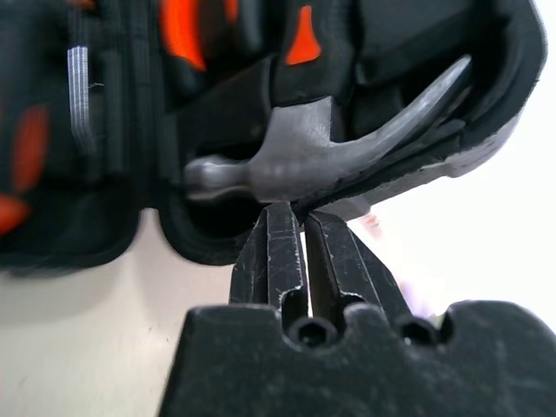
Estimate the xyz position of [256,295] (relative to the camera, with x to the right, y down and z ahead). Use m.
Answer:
(-0.003, 0.017, 0.067)

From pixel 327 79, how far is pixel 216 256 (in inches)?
3.15

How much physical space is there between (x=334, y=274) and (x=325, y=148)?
0.05m

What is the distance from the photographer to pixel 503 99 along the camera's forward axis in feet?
0.32

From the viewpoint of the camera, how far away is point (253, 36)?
0.14 metres

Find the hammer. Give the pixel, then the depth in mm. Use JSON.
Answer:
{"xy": [338, 156], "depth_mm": 108}

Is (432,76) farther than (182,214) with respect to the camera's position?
No

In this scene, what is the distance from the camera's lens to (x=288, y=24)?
0.407 ft

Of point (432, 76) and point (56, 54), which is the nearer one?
point (432, 76)

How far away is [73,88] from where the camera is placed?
0.14m

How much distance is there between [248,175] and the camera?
13.1 centimetres

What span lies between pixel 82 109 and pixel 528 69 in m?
0.15

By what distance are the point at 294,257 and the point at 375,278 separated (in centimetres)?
1.8

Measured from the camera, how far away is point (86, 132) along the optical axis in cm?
13.4

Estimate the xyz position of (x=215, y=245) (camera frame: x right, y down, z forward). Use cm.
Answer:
(-2.4, 1.5, 14.1)

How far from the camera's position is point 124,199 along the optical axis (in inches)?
5.62

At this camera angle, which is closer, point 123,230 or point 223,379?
point 223,379

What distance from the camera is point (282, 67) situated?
12.4 cm
